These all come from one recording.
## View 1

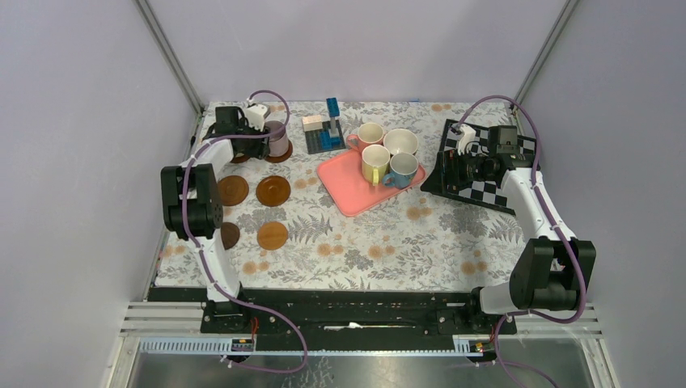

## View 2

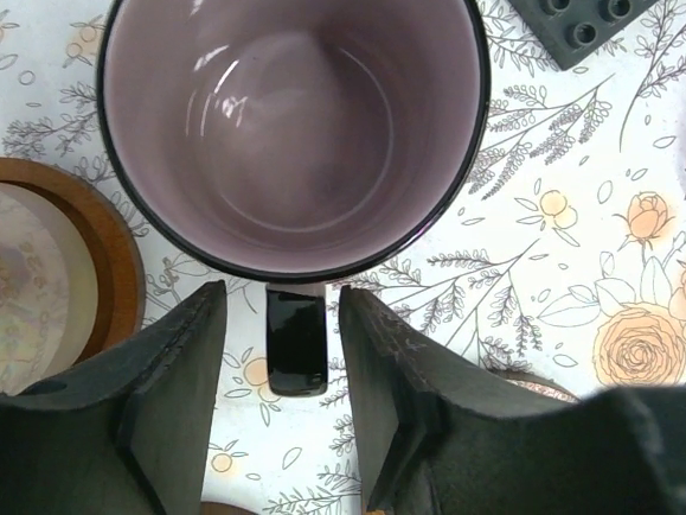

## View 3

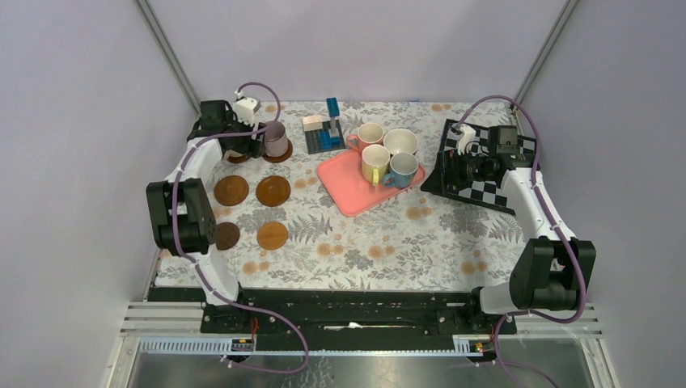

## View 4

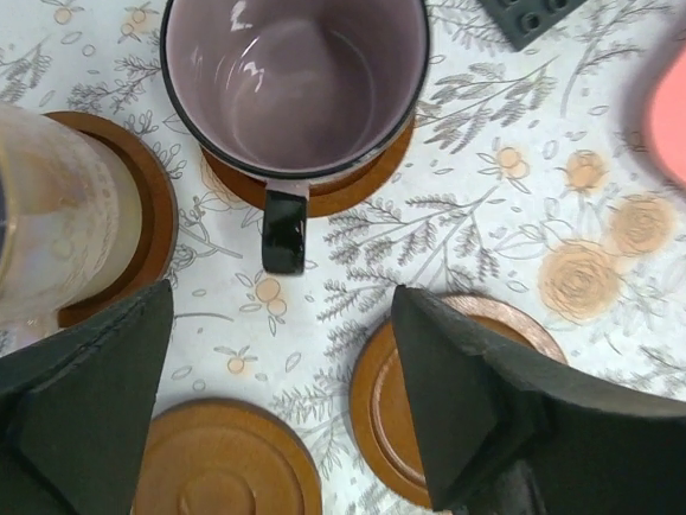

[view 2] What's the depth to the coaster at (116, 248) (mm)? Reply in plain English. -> Somewhere near 202 mm.
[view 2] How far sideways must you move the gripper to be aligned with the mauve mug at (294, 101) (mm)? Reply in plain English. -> For the mauve mug at (294, 101): 4 mm to the right.
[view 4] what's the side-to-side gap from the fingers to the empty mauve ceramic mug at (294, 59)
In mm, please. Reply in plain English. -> 4 mm to the right to line up with the empty mauve ceramic mug at (294, 59).
